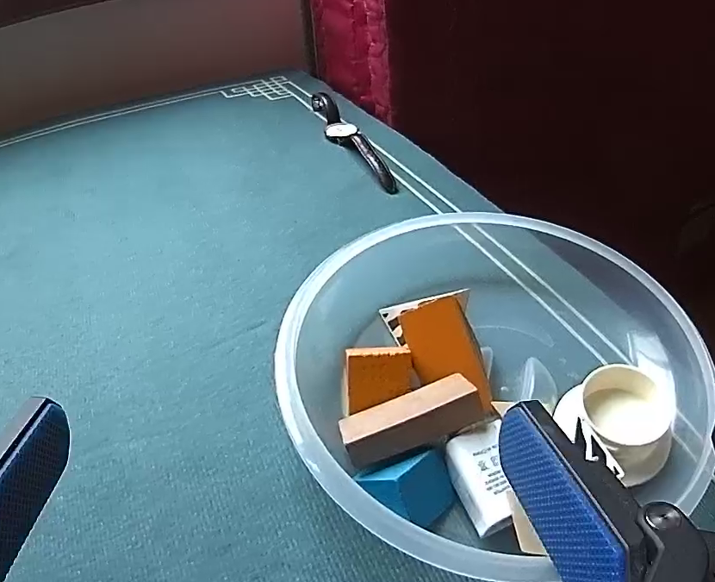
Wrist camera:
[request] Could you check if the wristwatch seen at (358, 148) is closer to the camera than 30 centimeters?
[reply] no
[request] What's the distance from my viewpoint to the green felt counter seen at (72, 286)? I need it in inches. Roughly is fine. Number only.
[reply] 12
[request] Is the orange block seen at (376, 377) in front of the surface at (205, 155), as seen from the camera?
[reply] yes
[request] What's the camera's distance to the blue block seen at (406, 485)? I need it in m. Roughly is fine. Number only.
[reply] 0.20
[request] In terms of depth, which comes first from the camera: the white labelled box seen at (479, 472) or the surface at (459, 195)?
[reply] white labelled box seen at (479, 472)
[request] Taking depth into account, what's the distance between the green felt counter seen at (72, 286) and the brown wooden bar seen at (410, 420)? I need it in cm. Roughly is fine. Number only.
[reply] 24
